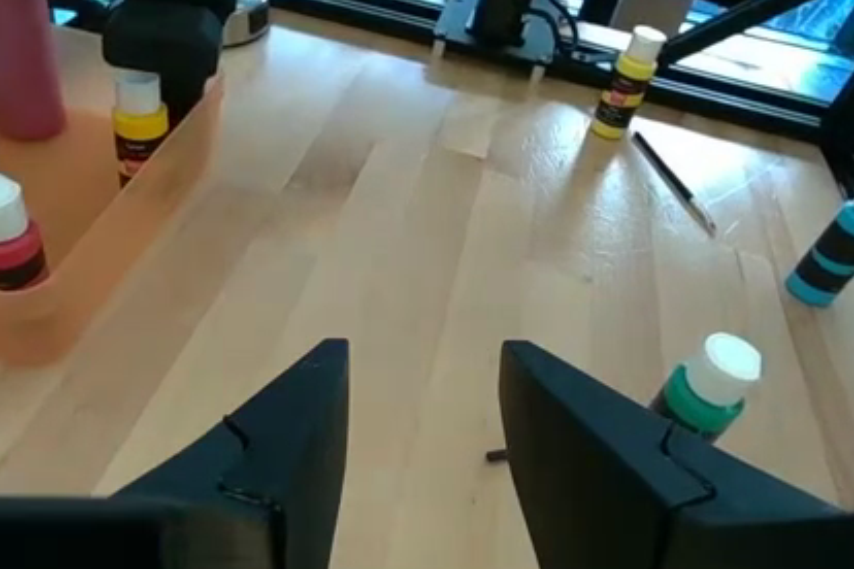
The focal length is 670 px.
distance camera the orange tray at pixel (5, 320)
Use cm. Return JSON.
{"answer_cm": 33.1}
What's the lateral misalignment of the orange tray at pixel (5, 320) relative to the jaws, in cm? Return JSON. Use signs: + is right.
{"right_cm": -18.8}
